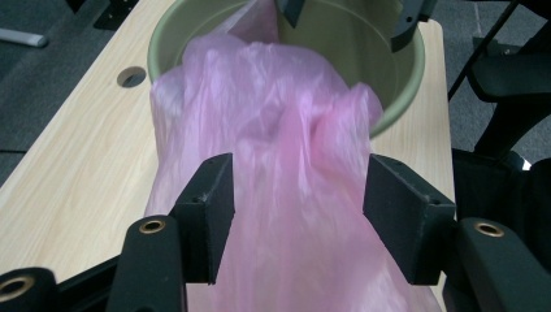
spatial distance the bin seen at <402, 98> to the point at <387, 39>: 9.6 cm
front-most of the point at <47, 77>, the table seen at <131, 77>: The table seen at <131, 77>
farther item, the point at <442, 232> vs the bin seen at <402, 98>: The bin seen at <402, 98>
